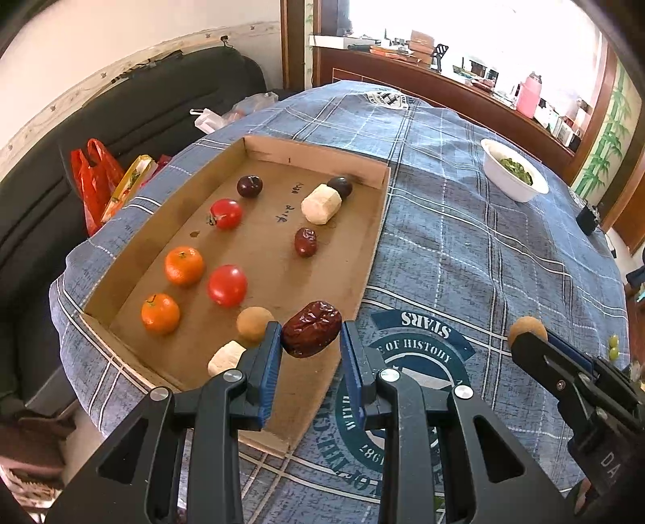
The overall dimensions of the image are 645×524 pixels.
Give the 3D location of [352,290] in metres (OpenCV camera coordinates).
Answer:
(0.036, 0.022, 0.207)

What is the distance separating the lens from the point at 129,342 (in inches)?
6.77

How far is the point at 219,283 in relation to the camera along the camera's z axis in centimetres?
18.1

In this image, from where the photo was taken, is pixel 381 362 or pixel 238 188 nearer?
pixel 381 362

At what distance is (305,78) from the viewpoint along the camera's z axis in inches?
46.95

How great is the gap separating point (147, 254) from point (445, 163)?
44.6 cm

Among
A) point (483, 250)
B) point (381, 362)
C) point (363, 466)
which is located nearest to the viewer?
point (381, 362)

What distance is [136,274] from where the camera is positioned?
0.204 m

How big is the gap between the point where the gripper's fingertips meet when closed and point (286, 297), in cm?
7.8

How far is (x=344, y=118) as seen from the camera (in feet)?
1.390

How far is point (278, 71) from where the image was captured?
1151mm

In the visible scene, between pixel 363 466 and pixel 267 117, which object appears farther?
pixel 267 117

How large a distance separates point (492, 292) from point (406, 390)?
0.211 meters

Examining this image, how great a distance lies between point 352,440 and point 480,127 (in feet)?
2.290

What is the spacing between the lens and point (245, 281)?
194mm

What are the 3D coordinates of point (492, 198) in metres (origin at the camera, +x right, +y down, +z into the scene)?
(0.282, -0.101, 0.300)

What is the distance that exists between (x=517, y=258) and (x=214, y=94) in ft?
4.091

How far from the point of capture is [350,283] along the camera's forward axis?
0.216 m

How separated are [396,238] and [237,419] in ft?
0.755

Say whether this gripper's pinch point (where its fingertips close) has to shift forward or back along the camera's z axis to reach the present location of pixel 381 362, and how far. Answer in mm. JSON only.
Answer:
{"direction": "back", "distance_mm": 42}

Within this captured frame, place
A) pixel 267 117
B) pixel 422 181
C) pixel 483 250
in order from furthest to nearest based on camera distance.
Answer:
pixel 267 117
pixel 422 181
pixel 483 250

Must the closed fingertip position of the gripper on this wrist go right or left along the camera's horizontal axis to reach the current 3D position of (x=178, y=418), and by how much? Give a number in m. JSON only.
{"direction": "left", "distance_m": 0.044}

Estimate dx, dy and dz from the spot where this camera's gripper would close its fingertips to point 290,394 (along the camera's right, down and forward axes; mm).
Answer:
(-14, 59, 31)

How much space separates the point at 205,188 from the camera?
271mm

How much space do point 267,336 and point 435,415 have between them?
7.6 cm

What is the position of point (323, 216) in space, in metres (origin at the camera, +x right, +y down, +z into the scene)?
(0.013, -0.047, 0.240)

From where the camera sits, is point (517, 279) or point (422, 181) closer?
point (517, 279)
